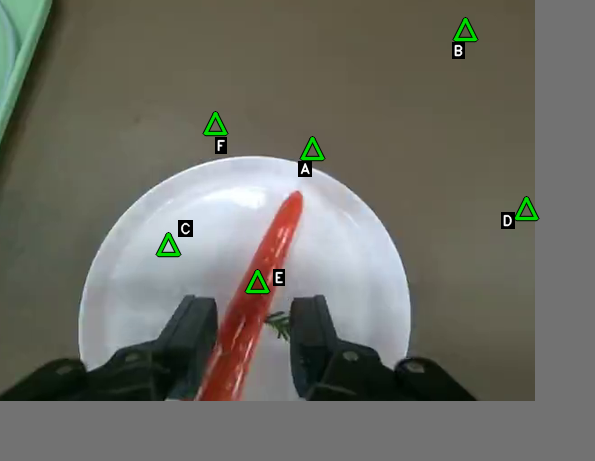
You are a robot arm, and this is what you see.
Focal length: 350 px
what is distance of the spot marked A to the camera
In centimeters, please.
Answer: 22.5
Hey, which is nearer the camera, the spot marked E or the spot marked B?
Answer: spot marked E
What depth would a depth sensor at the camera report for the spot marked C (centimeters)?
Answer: 20.2
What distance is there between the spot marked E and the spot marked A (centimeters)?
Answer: 9.2
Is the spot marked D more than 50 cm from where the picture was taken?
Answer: no
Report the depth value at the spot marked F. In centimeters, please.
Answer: 22.0
